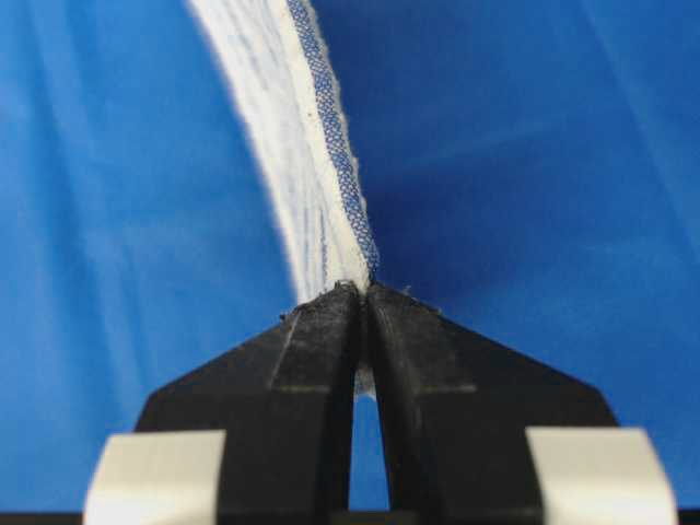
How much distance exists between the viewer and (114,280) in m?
0.334

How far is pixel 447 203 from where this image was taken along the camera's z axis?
33.5 cm

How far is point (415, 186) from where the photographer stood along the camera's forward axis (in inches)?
13.33

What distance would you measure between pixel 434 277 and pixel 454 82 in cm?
10.1

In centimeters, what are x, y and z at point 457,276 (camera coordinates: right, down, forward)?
(5.1, 0.2, 32.5)

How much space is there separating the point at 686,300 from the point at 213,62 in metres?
0.249

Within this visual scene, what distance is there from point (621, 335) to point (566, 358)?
26mm

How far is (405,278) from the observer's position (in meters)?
0.325

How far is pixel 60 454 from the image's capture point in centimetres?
31.5

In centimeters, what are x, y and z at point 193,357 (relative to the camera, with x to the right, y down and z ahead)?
(-6.9, 3.8, 32.1)

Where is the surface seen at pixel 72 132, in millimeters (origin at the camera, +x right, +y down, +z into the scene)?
(-136, -70, 355)

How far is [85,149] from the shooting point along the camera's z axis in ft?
1.156

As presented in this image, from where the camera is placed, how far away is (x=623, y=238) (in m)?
0.321

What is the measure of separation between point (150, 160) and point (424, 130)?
13.5 cm

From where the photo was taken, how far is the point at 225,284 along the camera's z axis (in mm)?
328

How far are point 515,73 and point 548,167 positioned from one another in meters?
0.052

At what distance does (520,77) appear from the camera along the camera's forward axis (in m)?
0.349

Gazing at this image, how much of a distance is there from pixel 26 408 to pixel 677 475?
284 mm
